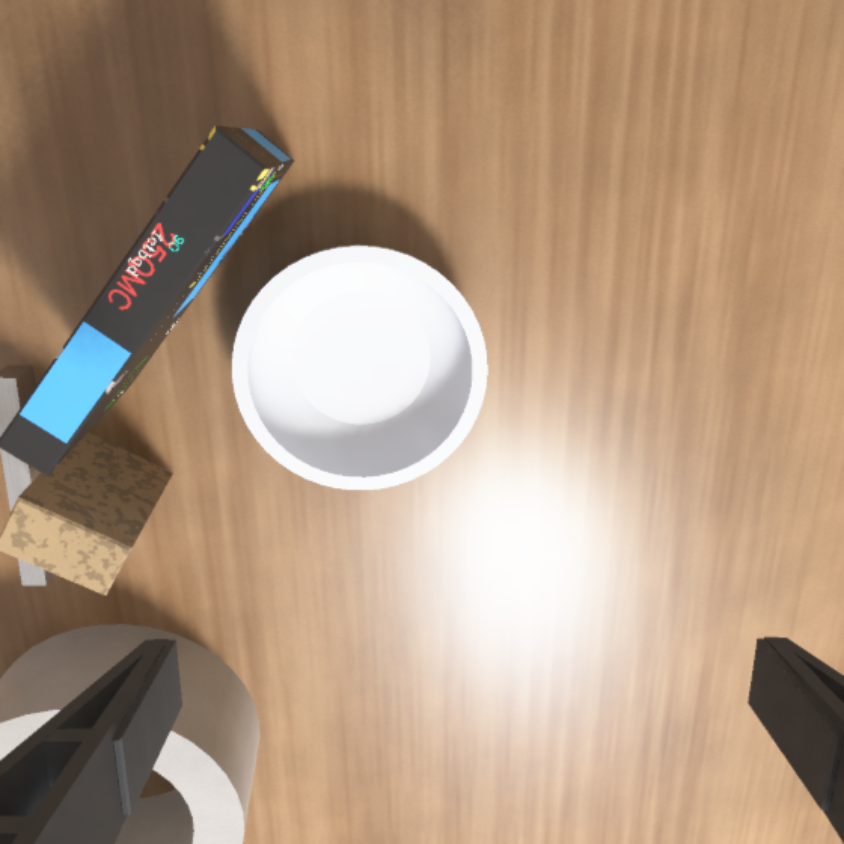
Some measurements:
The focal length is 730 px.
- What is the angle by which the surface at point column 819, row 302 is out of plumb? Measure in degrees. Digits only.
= 90
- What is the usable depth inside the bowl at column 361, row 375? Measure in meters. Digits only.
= 0.019
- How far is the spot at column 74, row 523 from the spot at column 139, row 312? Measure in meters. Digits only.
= 0.080
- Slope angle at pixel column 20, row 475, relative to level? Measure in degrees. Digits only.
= 0
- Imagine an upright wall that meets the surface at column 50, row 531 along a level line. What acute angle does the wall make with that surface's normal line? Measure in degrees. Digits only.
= 0
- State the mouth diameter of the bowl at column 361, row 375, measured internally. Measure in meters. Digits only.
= 0.075
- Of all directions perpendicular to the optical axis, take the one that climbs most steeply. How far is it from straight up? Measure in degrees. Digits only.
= 68
